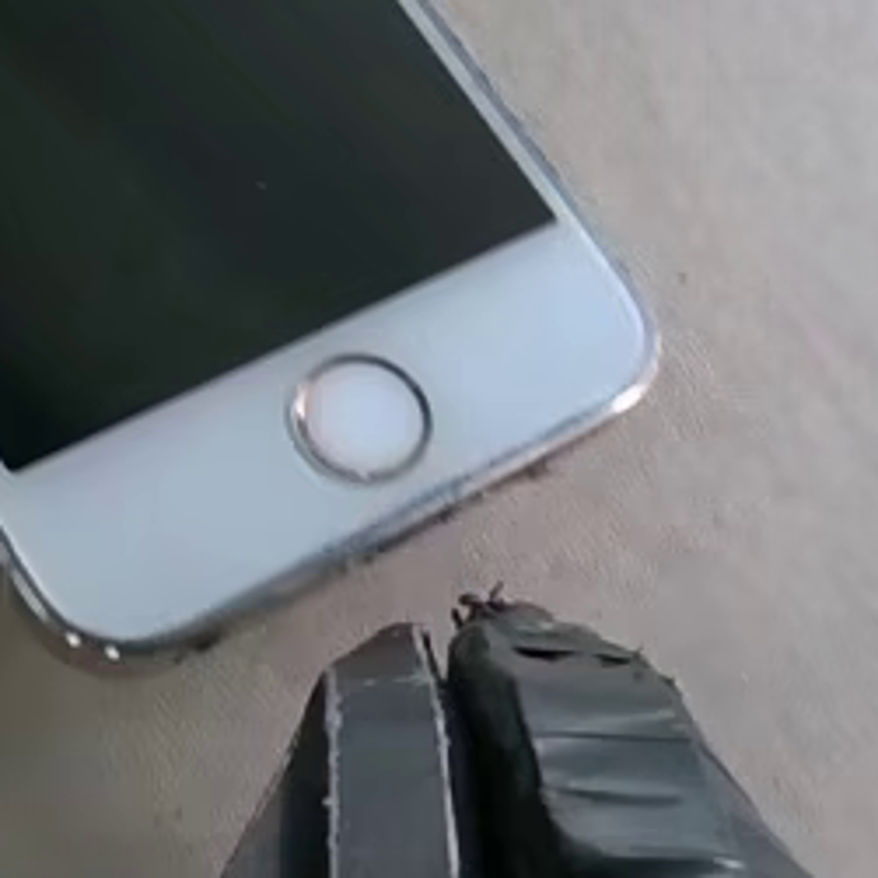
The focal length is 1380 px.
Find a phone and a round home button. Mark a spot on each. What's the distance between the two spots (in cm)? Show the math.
Phone: pixel (218, 281), depth ≈ 11.0 cm
Round home button: pixel (358, 411), depth ≈ 11.1 cm
Gap across the image ≈ 1.5 cm
Depth gap = 11.1 − 11.0 = 0.1 cm
Straight-line distance = √(gap across the image² + depth gap²) = √(1.5² + 0.1²) = 1.5 cm
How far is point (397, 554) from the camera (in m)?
0.114
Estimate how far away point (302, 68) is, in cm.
12.0
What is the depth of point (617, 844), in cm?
6.6
